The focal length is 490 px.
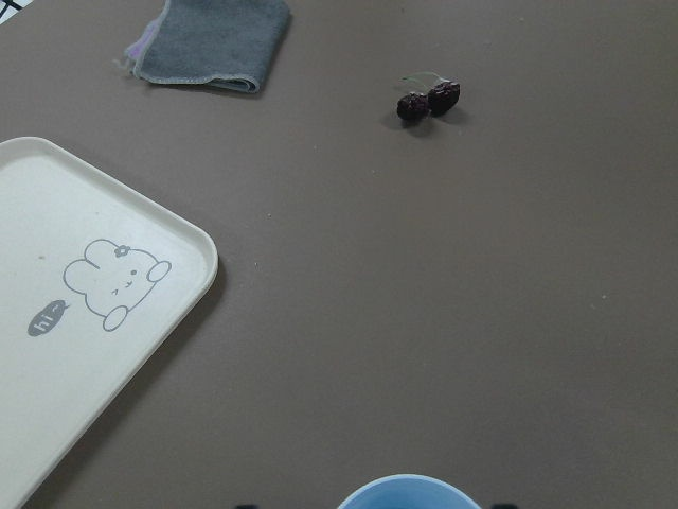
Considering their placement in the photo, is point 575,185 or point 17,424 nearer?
point 17,424

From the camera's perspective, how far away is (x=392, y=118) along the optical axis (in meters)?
0.417

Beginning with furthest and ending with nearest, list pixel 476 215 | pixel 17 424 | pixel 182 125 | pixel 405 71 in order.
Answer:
pixel 405 71
pixel 182 125
pixel 476 215
pixel 17 424

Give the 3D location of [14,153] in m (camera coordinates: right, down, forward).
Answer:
(-0.257, -0.082, 0.388)

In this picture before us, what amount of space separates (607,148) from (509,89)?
98 millimetres

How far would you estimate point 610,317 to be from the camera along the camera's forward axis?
323 millimetres

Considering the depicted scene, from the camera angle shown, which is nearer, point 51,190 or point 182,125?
point 51,190

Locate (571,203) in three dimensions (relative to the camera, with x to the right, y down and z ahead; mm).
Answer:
(174, -41, 371)

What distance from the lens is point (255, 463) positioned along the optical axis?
0.277 meters

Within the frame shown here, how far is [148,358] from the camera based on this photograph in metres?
0.307

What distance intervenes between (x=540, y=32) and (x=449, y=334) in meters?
0.336

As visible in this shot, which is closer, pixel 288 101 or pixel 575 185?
pixel 575 185

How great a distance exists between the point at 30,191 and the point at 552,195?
0.396 metres

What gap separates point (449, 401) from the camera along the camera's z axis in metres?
0.294

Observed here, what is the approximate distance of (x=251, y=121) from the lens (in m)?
0.414

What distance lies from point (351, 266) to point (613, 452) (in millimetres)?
192

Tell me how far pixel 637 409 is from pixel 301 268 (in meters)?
0.225

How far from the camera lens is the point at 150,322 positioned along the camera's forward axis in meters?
0.319

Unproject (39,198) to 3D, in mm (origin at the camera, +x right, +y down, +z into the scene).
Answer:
(-225, -44, 369)

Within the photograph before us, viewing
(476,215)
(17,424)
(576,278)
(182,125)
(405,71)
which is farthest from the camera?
(405,71)

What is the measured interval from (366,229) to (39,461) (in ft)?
0.805

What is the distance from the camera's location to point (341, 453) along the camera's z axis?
279 mm

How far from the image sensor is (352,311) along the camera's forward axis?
1.065 ft
